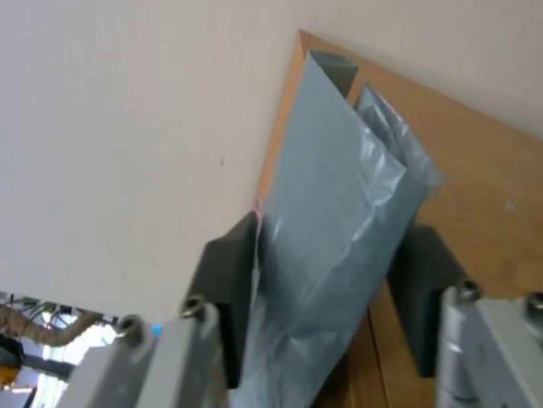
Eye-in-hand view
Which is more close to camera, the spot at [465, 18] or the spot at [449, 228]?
the spot at [449, 228]
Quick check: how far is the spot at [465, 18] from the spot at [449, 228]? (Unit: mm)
247 mm
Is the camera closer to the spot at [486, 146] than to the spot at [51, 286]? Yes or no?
yes
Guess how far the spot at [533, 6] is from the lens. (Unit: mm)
335 mm
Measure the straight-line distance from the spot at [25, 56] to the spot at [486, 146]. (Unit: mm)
463 mm
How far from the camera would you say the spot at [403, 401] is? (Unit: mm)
110 mm
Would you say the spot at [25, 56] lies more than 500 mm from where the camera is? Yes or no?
no
